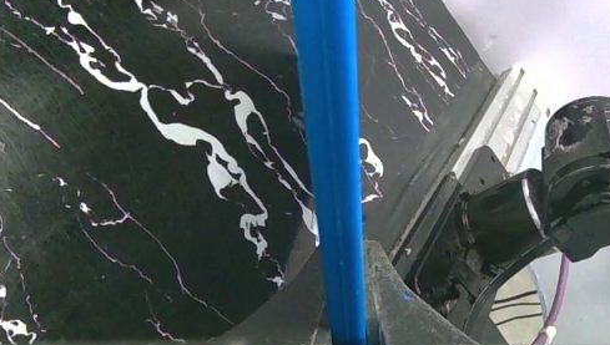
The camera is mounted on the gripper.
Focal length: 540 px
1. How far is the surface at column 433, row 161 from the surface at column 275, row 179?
About 16.6 centimetres, straight-line.
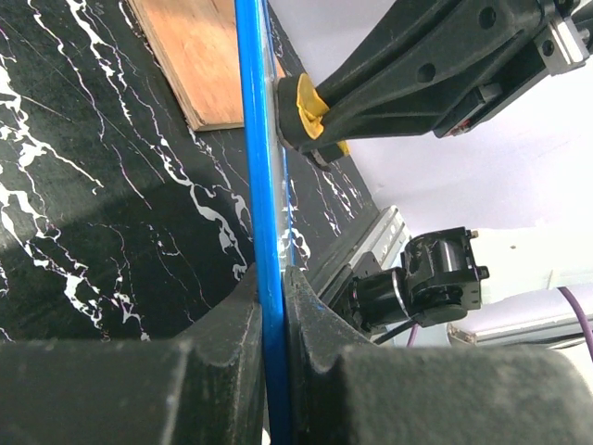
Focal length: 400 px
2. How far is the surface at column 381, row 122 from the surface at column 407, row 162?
About 48.8 centimetres, straight-line.
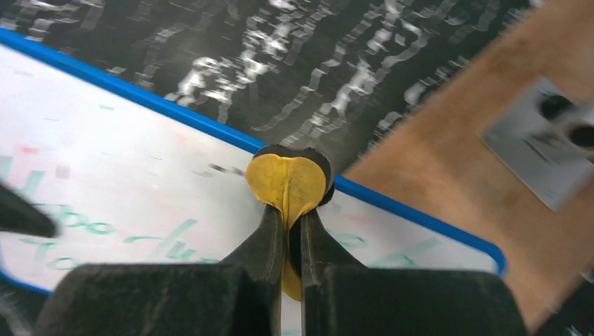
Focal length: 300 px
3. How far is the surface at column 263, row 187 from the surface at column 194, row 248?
About 9.4 centimetres, straight-line.
